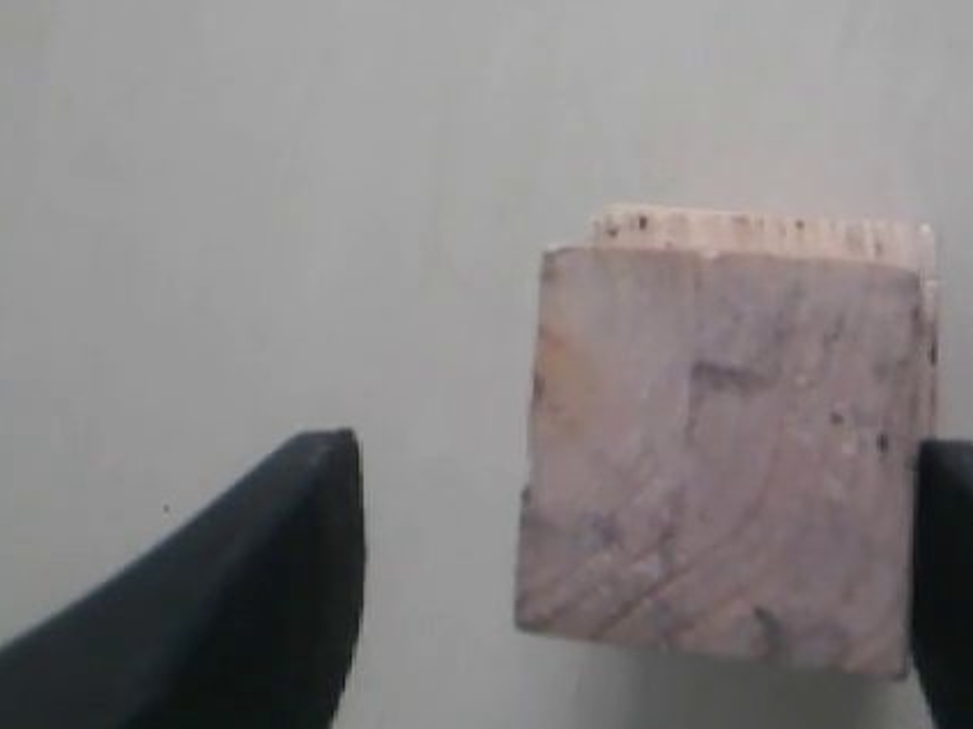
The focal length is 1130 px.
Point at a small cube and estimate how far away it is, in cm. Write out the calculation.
Location: (734, 378)
Edges: (529, 418), (916, 451)
Size in pixels = sqrt((916 - 529)^2 + (451 - 418)^2) = 388 px
Real size ≈ 3.7 cm
Depth = focal length * real size / size in pixels = 1130 * 3.7 / 388 = 10.8 cm
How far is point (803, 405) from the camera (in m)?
0.108
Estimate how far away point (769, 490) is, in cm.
10.7
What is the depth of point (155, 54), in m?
0.395
